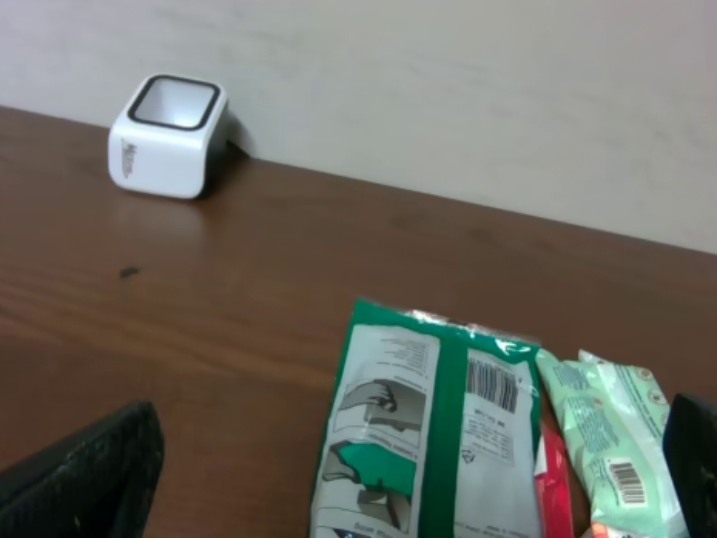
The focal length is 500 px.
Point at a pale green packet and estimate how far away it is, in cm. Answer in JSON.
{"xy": [609, 400], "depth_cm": 32.8}
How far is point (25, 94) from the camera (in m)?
0.59
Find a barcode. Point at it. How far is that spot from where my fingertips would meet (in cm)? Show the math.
Where the fingertips would meet: pixel (402, 442), depth ≈ 9.5 cm
Barcode: pixel (492, 384), depth ≈ 32.7 cm
Forward = object depth − fingertip depth = 32.7 − 9.5 = 23.2 cm
Right of the fingertips ≈ 5.8 cm
Down from the fingertips ≈ 4.8 cm
Total distance = √(forward² + right² + down²) = √(23.2² + 5.8² + 4.8²) = 24.4 cm
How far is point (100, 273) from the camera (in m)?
0.37
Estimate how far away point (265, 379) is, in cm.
31.9
